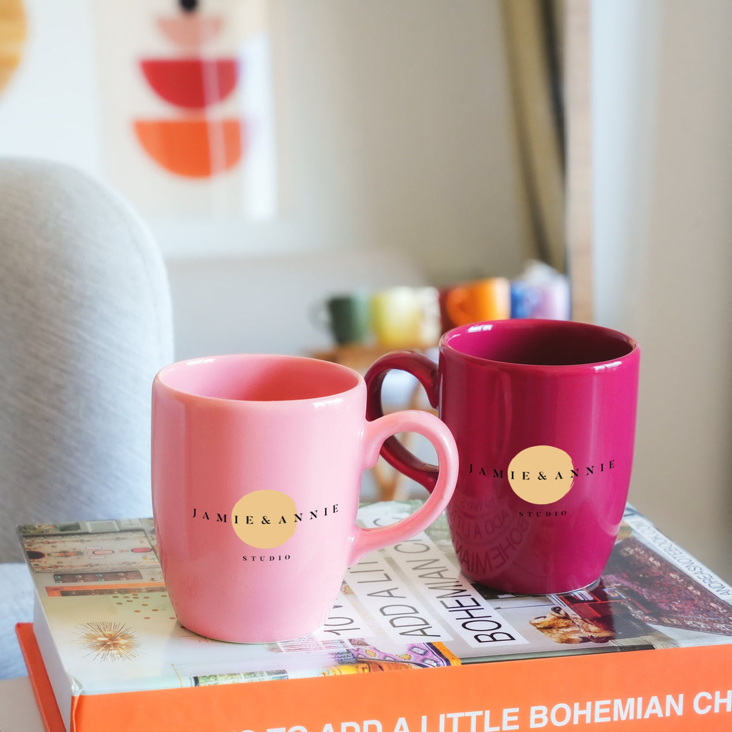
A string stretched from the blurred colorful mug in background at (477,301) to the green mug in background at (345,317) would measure 23 cm.
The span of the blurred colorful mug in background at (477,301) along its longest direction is 12 cm.
